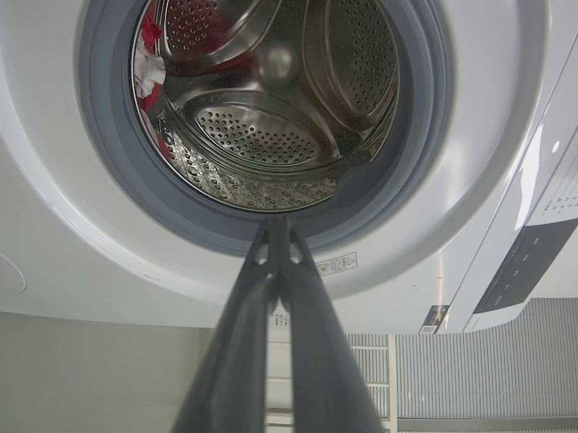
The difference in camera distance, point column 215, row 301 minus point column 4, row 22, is 17.6 centimeters.
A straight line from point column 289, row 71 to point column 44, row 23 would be 44.6 centimeters long.
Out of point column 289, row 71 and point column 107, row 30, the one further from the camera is point column 289, row 71.
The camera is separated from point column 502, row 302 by 41.5 centimeters.
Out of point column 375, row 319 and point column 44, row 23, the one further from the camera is point column 375, row 319.
